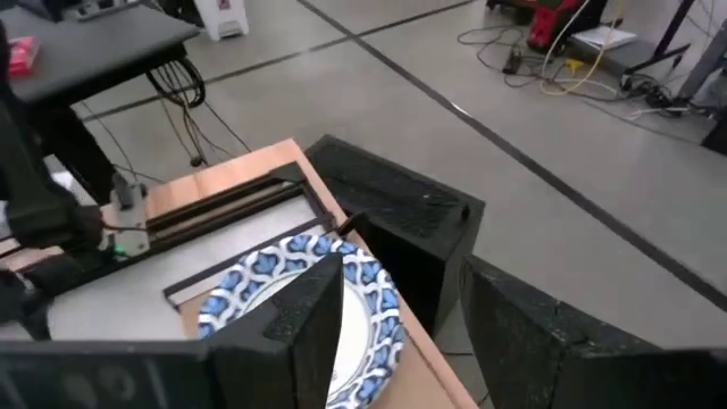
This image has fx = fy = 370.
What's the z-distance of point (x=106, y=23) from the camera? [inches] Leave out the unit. 42.6
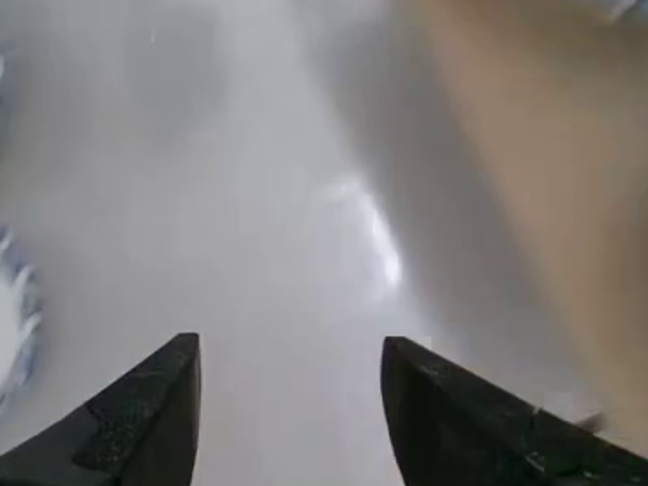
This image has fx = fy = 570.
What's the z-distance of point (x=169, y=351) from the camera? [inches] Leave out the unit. 3.7
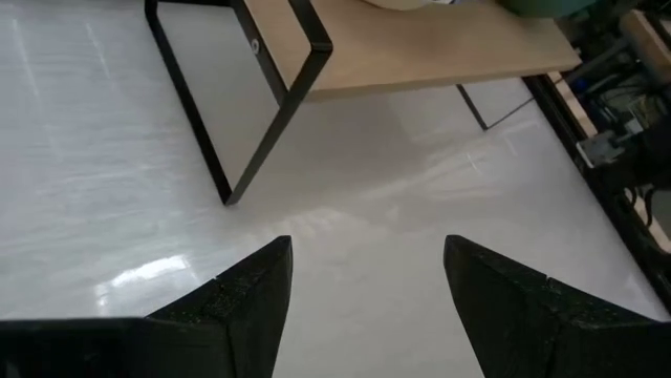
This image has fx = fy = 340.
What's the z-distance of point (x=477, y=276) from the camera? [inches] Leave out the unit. 3.3
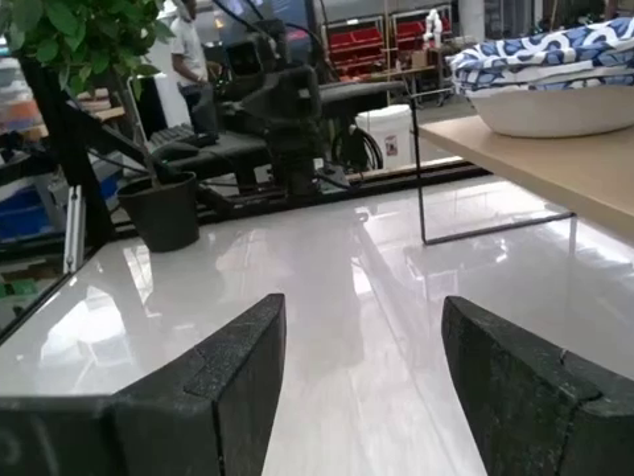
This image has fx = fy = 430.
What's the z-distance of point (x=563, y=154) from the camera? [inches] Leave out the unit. 11.4
